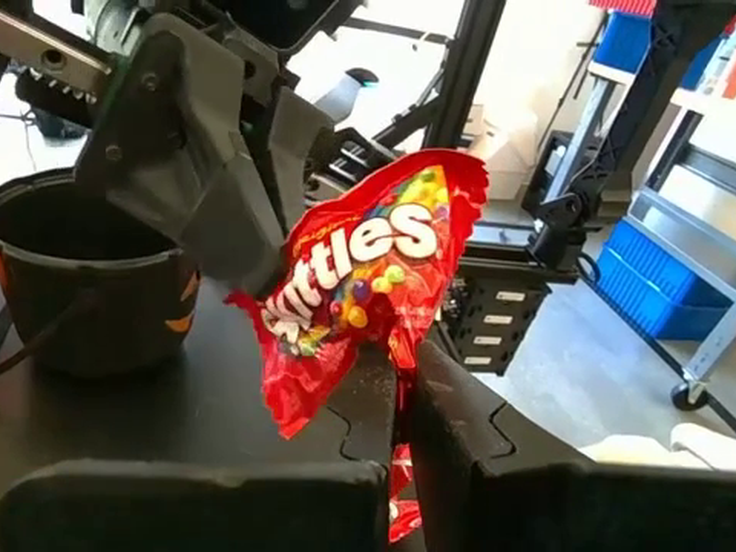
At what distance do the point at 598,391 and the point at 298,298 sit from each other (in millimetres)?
2043

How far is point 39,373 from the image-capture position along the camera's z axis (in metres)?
0.401

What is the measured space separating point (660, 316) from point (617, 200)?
1.814 m

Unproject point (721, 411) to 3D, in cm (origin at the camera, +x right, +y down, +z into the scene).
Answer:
(128.7, 49.7, 189.7)

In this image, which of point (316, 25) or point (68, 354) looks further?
point (68, 354)

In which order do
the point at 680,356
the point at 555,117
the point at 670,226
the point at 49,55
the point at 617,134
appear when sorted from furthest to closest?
1. the point at 555,117
2. the point at 670,226
3. the point at 680,356
4. the point at 617,134
5. the point at 49,55

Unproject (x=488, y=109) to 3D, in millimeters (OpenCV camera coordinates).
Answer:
(742, -1037, 3164)

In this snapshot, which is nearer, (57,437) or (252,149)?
(252,149)

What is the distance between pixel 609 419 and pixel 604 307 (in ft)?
2.707

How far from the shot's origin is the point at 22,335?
1.210ft

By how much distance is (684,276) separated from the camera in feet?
7.011

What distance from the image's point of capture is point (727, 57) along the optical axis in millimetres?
2012

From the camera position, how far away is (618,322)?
2.389 m

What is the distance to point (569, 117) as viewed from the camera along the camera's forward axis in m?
3.283

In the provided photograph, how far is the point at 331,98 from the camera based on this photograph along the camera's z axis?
3.494ft

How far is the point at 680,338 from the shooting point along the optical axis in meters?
2.259

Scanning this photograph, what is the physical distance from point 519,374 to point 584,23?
2240 millimetres

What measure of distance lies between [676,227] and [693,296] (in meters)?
0.425

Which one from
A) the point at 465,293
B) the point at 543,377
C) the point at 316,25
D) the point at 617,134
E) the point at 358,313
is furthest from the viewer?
the point at 543,377

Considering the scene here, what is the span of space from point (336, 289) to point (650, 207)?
9.496 ft

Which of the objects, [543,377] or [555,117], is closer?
[543,377]

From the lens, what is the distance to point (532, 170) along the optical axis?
343.2 cm

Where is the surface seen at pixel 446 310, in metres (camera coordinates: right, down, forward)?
(0.120, 0.054, 0.780)
